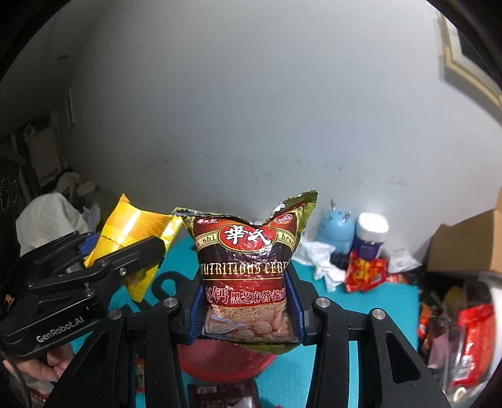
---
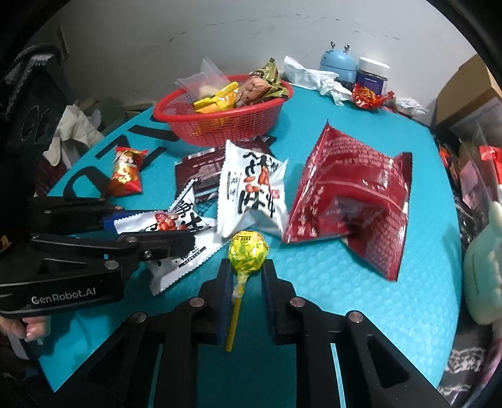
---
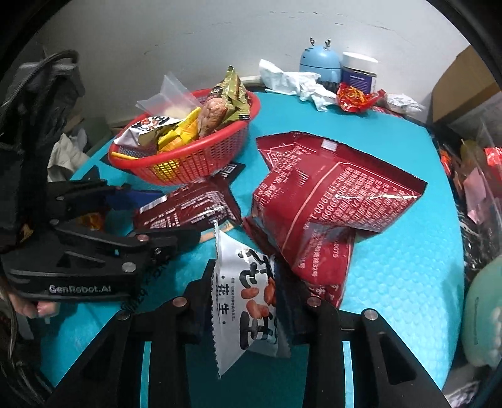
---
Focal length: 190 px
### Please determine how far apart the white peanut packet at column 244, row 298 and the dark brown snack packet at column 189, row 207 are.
Approx. 0.086m.

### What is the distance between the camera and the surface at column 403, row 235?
Approx. 0.117m.

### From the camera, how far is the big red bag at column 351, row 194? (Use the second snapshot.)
Approx. 0.098m.

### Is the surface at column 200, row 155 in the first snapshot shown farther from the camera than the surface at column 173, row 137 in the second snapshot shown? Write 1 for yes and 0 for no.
1

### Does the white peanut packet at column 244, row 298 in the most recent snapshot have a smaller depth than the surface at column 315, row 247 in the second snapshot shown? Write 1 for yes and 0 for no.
1

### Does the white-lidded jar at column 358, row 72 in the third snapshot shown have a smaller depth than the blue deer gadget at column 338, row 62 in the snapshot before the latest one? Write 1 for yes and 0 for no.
1

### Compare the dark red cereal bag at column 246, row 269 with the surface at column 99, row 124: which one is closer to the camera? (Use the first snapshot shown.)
The dark red cereal bag at column 246, row 269.

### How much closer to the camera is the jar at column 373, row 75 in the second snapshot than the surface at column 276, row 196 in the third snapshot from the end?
0.225m.

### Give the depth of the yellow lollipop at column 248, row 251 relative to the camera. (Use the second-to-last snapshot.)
Approx. 0.113m.

